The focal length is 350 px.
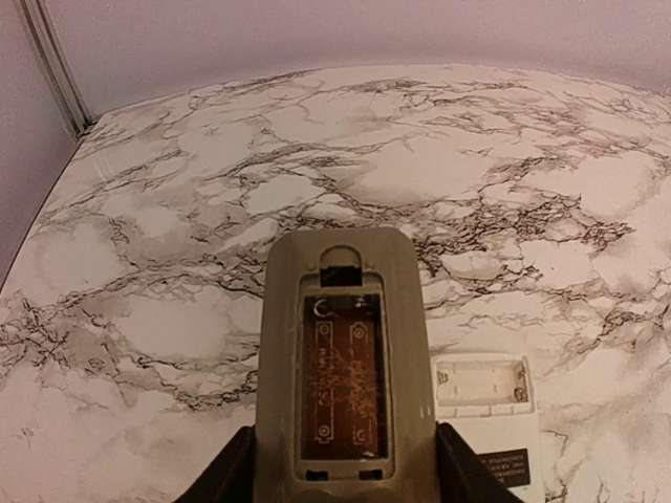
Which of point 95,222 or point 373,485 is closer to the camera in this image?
point 373,485

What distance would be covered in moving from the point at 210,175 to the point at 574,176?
32.2 centimetres

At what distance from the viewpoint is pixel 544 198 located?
9.82 inches

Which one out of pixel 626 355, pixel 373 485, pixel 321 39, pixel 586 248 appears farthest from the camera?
pixel 321 39

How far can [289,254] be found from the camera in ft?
0.360

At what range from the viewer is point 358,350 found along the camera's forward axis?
3.74 inches

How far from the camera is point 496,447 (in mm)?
129

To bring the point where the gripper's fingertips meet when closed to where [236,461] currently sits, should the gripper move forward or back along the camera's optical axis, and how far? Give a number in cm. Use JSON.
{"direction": "back", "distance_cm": 2.2}

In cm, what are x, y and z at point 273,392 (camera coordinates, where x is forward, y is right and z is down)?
(8.8, -1.8, 3.5)

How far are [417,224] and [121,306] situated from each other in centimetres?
20.7

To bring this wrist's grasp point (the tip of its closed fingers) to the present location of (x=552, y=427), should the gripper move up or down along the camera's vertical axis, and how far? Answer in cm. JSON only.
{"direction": "down", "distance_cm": 3.3}

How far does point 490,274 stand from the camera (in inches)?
8.18

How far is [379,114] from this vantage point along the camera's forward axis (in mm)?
330

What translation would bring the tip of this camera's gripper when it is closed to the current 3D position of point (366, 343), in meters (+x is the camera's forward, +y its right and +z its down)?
(0.003, 0.006, -0.030)

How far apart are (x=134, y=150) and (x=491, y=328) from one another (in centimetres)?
36.8

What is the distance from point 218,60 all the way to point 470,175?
0.376m

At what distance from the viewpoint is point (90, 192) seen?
11.20 inches

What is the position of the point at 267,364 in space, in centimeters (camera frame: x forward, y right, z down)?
(9.3, -2.0, 2.9)

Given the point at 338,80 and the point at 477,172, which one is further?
the point at 338,80

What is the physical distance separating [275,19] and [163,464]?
48.5 cm

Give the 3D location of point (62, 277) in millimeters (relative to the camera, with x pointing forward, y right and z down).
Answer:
(220, -220, 14)

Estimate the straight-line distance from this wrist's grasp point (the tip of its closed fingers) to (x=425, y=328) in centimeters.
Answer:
4.0

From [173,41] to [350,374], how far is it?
49.8 centimetres

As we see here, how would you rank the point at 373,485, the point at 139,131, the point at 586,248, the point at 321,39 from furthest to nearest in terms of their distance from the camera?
the point at 321,39 → the point at 139,131 → the point at 586,248 → the point at 373,485

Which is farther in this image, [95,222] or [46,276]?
[95,222]

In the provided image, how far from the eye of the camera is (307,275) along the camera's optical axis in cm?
10.5

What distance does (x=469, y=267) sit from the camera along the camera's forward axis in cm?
21.1
